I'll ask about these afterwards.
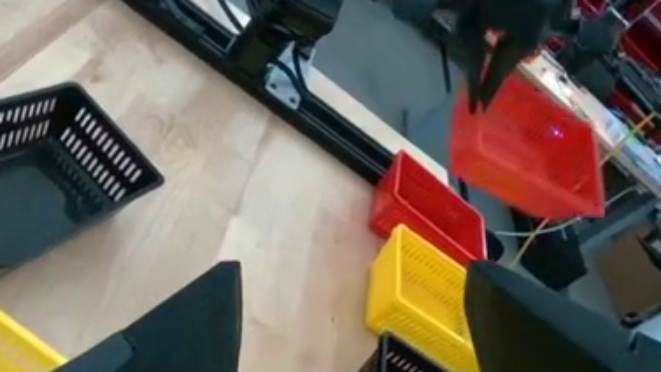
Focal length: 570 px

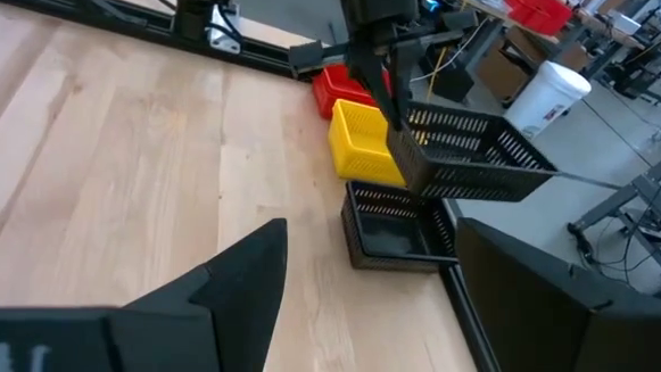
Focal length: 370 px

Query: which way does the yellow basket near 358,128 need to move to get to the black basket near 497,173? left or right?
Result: Right
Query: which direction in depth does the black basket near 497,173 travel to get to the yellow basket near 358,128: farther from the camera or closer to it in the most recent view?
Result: Farther
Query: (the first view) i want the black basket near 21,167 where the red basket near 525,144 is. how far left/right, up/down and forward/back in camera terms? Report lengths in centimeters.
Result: Right by 43.2 centimetres / up by 2.6 centimetres / forward by 11.9 centimetres
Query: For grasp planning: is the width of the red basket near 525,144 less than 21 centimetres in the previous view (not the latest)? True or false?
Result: True
